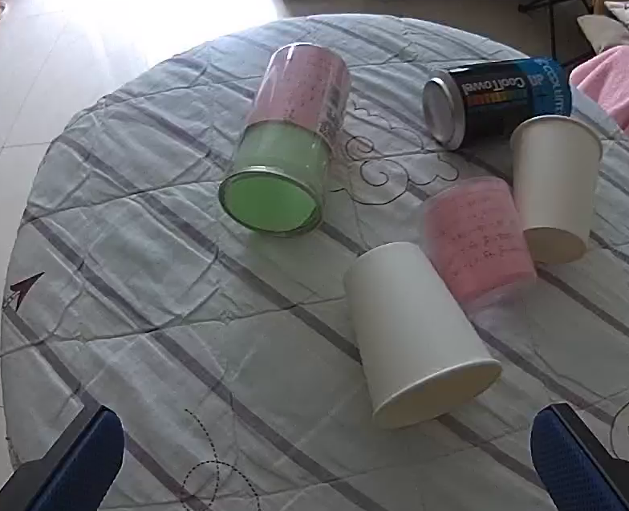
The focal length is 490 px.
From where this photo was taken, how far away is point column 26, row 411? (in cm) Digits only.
25.7
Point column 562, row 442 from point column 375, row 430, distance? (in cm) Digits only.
18.4
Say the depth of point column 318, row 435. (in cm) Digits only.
26.1
